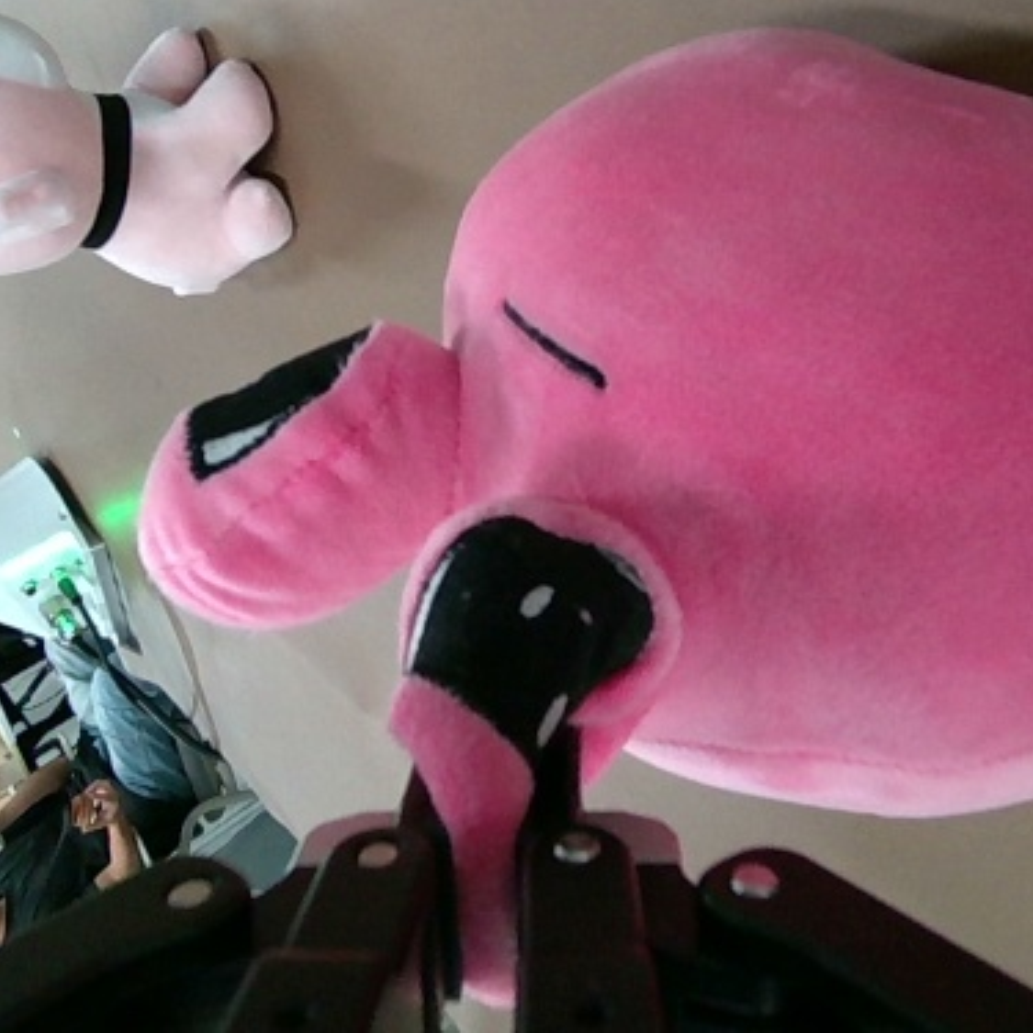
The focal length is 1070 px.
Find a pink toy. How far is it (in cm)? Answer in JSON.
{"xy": [863, 442], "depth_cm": 17.0}
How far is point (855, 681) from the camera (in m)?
0.172
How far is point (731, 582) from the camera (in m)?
0.173
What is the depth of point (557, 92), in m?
0.364
